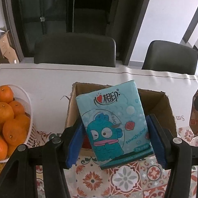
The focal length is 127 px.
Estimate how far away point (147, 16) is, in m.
1.146
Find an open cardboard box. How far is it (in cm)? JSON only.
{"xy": [161, 107], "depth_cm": 32.2}
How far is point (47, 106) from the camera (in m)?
0.379
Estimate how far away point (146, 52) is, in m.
1.533
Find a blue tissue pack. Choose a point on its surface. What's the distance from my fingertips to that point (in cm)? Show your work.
Where the fingertips would meet: pixel (116, 117), depth ≈ 13.1 cm
Blue tissue pack: pixel (114, 121), depth ≈ 9.9 cm
Forward = object depth - fingertip depth = 9.9 - 13.1 = -3.2 cm
Right of the fingertips ≈ -0.2 cm
Down from the fingertips ≈ -0.5 cm
Distance = √(forward² + right² + down²) = √((-3.2)² + (-0.2)² + (-0.5)²) = 3.2 cm
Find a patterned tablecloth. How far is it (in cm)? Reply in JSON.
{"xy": [126, 177], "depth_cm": 29.0}
